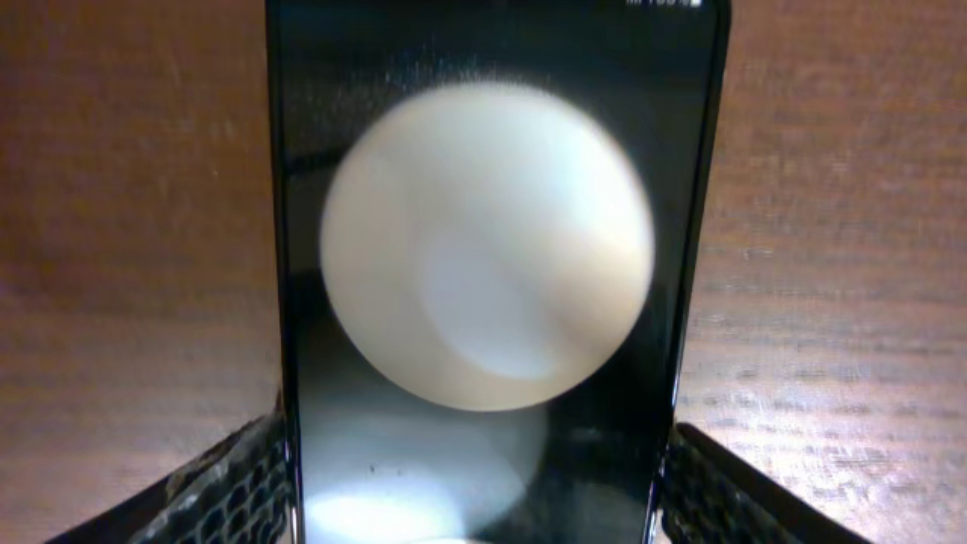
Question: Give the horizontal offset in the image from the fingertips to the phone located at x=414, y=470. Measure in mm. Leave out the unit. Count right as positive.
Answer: -12

